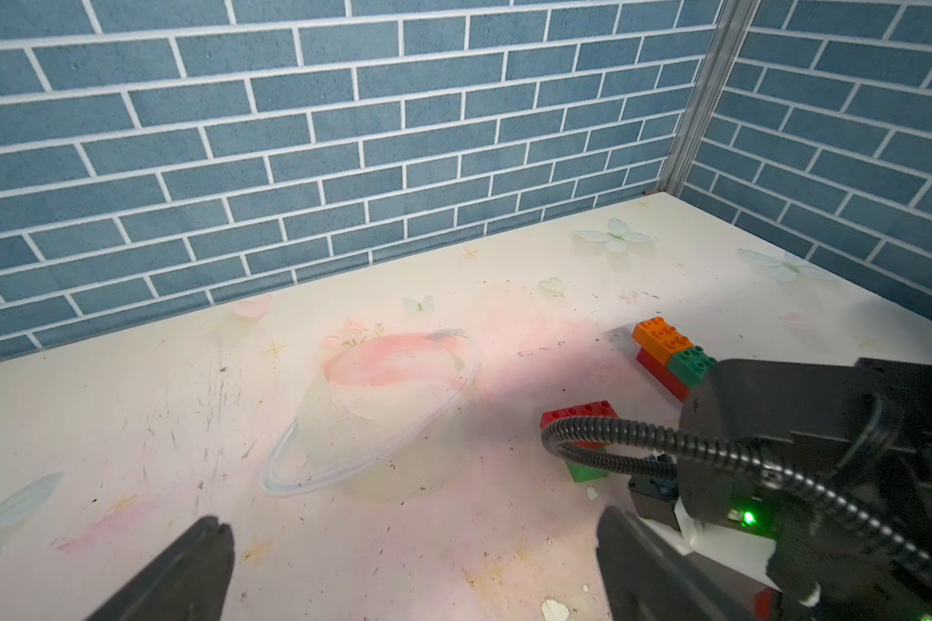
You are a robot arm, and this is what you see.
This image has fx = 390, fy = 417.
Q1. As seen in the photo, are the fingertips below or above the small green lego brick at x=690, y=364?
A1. In the photo, the fingertips are below the small green lego brick at x=690, y=364.

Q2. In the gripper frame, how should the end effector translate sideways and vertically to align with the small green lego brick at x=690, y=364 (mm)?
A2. Shift 274mm right and 141mm down.

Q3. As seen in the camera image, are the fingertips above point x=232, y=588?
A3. Yes.

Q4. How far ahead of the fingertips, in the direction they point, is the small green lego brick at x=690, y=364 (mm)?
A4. Around 254mm to go.

